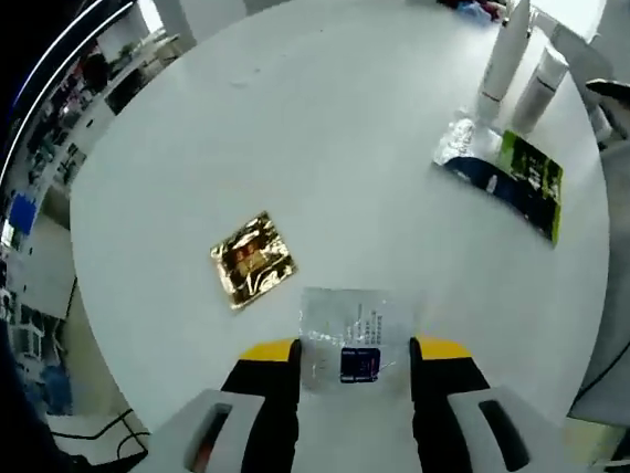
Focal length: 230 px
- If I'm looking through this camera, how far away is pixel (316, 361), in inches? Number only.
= 4.7
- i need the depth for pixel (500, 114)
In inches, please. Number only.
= 8.0
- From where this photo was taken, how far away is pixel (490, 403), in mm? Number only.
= 42
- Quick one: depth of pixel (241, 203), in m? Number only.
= 0.214
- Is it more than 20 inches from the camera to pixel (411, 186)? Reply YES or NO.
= NO
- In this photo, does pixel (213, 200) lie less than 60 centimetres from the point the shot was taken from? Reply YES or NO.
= YES
